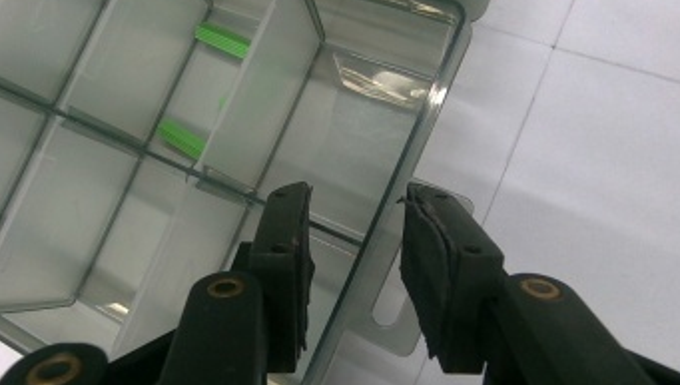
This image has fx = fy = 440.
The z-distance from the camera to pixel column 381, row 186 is 146 mm.
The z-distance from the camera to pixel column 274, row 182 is 152 mm.
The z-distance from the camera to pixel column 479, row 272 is 74 mm.
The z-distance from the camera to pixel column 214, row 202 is 128 mm.
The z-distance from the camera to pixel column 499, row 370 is 70 mm.
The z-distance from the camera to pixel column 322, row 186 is 149 mm.
